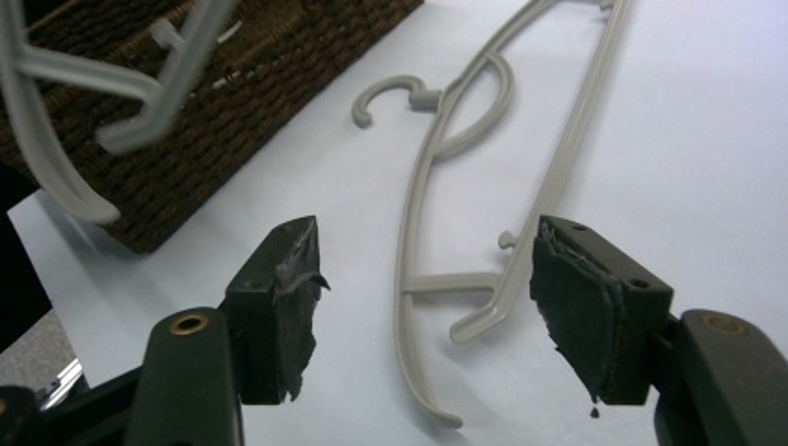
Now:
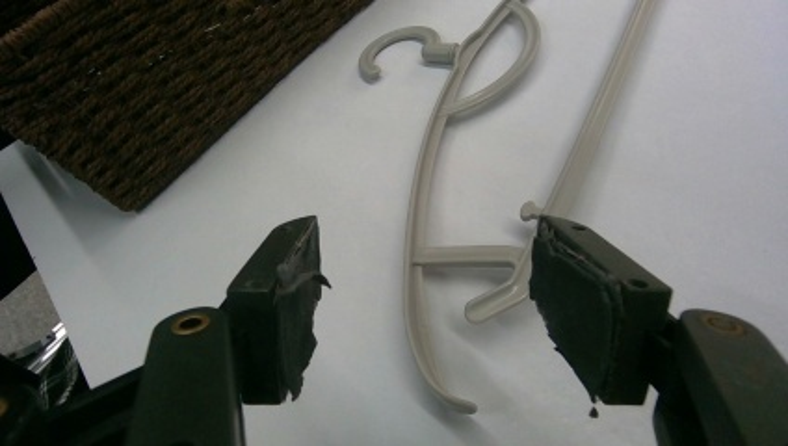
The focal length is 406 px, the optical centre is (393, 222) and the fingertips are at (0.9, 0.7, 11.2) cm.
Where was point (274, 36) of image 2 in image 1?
[274, 89]
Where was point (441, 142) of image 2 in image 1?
[427, 180]
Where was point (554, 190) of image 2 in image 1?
[528, 219]
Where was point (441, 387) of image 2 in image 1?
[429, 403]
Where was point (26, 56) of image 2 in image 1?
[57, 119]
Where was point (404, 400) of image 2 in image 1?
[396, 418]
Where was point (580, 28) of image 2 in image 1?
[550, 73]
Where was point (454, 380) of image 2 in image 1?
[442, 397]
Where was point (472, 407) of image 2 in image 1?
[458, 421]
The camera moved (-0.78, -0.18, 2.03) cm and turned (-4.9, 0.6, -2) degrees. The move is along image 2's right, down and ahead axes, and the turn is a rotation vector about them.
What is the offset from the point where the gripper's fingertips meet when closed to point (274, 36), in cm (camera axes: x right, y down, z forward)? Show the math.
Match in image 1: (274, 89)
Lens distortion: small
Corrected for the turn = (274, 89) rotated by (4.9, -0.6, 2) degrees = (271, 44)
Disparity in y = 44 - 36 = 8 px, too small to triangulate
Estimated depth ~ 31.2 cm
Right of the camera ~ -9.2 cm
Down from the camera ~ -14.5 cm
From the fingertips = (right, down, depth) - fingertips = (-9.2, -14.5, 31.2) - (0.9, 0.7, 11.2) = (-10.1, -15.2, 20.0) cm
Between the fingers? no
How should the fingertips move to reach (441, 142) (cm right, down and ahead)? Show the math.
Match in image 1: (427, 180)
Lens distortion: small
Corrected for the turn = (427, 180) rotated by (4.9, -0.6, 2) degrees = (425, 146)
Disparity in x = 425 - 441 = -16 px
Pixels from centre = 425 - 393 = 32 px
Depth = (focal length * move right - pixels from centre * move ahead) / disparity = (406 * (-0.78) - 32 * 2.03) / (-16) = (-316.68 - 64.96) / (-16) = -381.64 / (-16) = 23.9 cm
Right of the camera = (x - centre x) * depth / focal length = (441 - 393) * 23.9 / 406 = 2.8 cm
Down from the camera = (y - centre y) * depth / focal length = (142 - 222) * 23.9 / 406 = -4.7 cm
From the fingertips = (right, down, depth) - fingertips = (2.8, -4.7, 23.9) - (0.9, 0.7, 11.2) = (1.9, -5.4, 12.7) cm
Between the fingers? no
